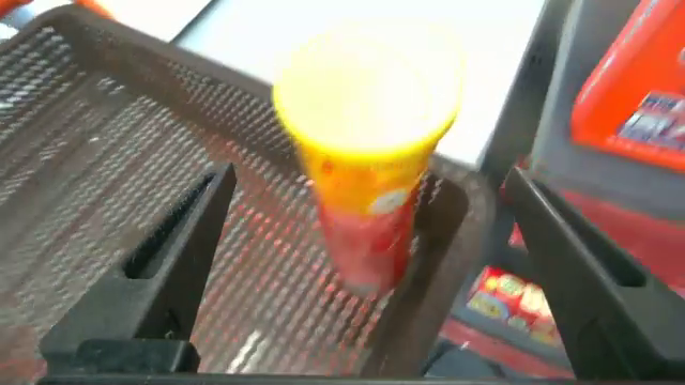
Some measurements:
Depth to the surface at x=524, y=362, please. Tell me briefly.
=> 504 mm, roughly.
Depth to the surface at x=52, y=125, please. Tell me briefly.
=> 435 mm, roughly.
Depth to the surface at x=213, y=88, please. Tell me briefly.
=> 357 mm, roughly.
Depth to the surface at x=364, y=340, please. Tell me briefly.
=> 297 mm, roughly.
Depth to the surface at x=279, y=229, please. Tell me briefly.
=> 355 mm, roughly.
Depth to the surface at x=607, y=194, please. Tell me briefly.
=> 181 mm, roughly.
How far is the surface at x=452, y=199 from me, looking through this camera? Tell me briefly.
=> Depth: 274 mm.
